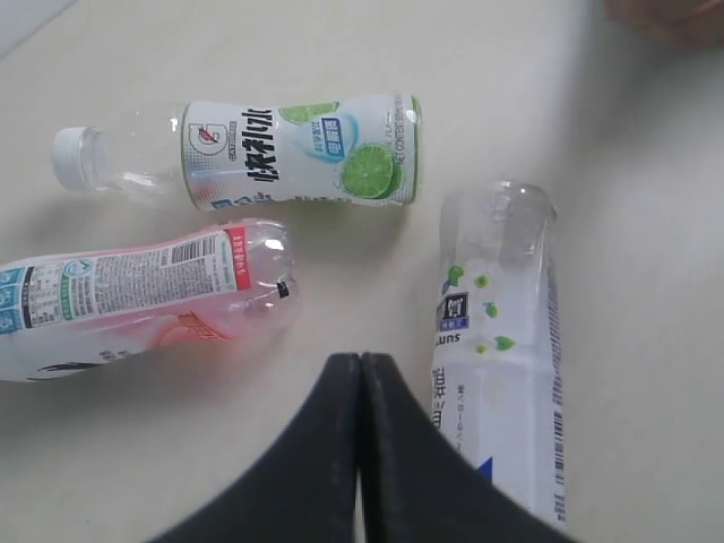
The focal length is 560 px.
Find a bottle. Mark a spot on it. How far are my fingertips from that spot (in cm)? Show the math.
Where the fingertips would meet: at (367, 394), depth ≈ 12.0 cm
Bottle: at (79, 311), depth ≈ 27.8 cm
Ahead = object depth − fingertip depth = 27.8 − 12.0 = 15.8 cm
Right of the fingertips ≈ -14.0 cm
Down from the fingertips ≈ 0.1 cm
Straight-line distance = √(ahead² + right² + down²) = √(15.8² + (-14.0)² + 0.1²) = 21.1 cm
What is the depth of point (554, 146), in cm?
38.9
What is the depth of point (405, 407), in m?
0.09
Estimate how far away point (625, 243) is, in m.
0.35
